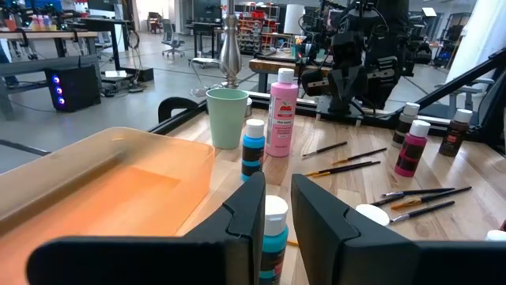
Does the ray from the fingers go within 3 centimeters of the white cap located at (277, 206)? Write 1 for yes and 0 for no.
0
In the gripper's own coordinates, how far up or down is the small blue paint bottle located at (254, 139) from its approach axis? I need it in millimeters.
Down: 68 millimeters.
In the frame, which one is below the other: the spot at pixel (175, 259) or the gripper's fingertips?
The spot at pixel (175, 259).
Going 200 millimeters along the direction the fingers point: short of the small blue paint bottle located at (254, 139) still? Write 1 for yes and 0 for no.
1
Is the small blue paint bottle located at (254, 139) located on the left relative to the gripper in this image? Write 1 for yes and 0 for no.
1
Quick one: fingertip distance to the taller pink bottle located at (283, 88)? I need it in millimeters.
360 millimeters.
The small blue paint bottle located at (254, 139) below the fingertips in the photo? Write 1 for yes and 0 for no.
0.
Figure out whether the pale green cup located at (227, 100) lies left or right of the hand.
Left.
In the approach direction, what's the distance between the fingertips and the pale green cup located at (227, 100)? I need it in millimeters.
368 millimeters.
